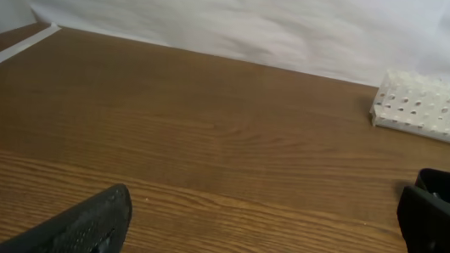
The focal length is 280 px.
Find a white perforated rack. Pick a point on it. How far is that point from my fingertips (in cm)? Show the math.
Where the fingertips would meet: at (262, 202), depth ≈ 9.6 cm
White perforated rack: at (444, 111), depth ≈ 45.1 cm
Forward = object depth − fingertip depth = 45.1 − 9.6 = 35.5 cm
Right of the fingertips ≈ 30.1 cm
Down from the fingertips ≈ -1.8 cm
Straight-line distance = √(forward² + right² + down²) = √(35.5² + 30.1² + (-1.8)²) = 46.6 cm
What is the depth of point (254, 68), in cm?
62.1
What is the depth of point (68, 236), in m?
0.071
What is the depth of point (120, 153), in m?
0.341
